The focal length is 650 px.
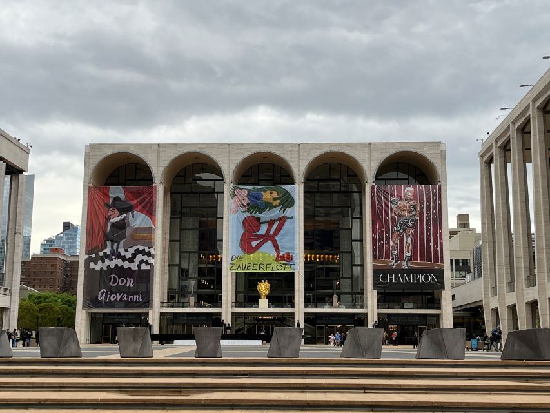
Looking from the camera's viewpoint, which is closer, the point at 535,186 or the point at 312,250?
the point at 535,186

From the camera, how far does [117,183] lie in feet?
214

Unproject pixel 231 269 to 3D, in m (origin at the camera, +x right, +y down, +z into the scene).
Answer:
(-3.87, 5.63, 58.47)

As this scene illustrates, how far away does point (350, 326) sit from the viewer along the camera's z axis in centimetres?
5988

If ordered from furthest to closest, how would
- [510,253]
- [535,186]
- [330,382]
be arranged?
[510,253]
[535,186]
[330,382]

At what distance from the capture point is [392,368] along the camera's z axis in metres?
16.3

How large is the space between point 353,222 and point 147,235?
19858 millimetres

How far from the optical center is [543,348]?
718 inches

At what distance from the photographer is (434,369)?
1611cm

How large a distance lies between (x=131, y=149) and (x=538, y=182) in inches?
1406

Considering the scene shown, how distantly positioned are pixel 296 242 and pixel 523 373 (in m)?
43.3

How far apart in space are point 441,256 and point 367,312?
324 inches

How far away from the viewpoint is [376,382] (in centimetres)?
1426

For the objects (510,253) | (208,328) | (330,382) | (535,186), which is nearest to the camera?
(330,382)

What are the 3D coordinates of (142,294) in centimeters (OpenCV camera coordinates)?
(-1192, 790, 5853)

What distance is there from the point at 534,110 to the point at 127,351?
37404 mm

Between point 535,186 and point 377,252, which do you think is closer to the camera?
point 535,186

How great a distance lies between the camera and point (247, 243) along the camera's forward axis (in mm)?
58719

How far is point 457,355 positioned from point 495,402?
6631 mm

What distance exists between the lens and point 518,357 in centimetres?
1880

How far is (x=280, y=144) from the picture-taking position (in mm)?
60938

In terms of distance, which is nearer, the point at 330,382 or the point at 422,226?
the point at 330,382

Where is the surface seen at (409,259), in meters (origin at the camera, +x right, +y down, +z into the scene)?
(11.94, 4.71, 57.81)
